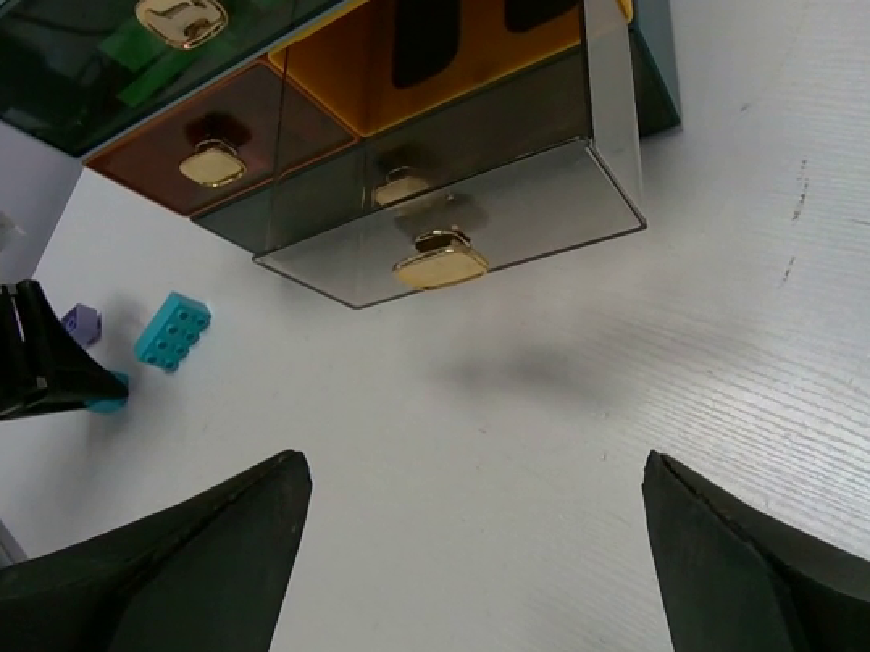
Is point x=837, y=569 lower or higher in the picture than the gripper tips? lower
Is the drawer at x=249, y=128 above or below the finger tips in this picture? above
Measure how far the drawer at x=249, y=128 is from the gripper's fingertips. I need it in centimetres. 30.0 cm
